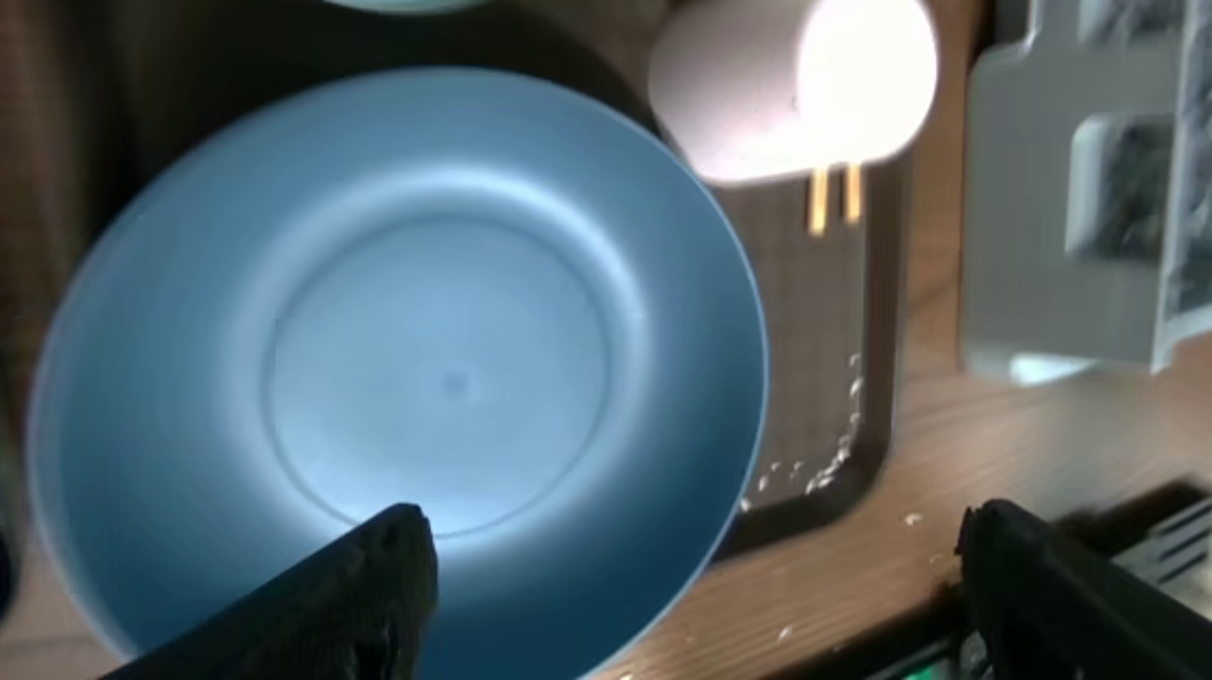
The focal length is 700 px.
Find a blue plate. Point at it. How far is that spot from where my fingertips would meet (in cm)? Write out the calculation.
Where the fingertips would meet: pixel (687, 541), depth ~ 9.5 cm
Blue plate: pixel (414, 306), depth ~ 23.7 cm
Forward = object depth - fingertip depth = 23.7 - 9.5 = 14.2 cm
Right of the fingertips ~ -9.4 cm
Down from the fingertips ~ -3.0 cm
Distance = sqrt(forward**2 + right**2 + down**2) = sqrt(14.2**2 + (-9.4)**2 + (-3.0)**2) = 17.3 cm
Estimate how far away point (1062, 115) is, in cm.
31.8
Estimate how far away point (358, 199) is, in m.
0.22
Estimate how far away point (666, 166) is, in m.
0.23
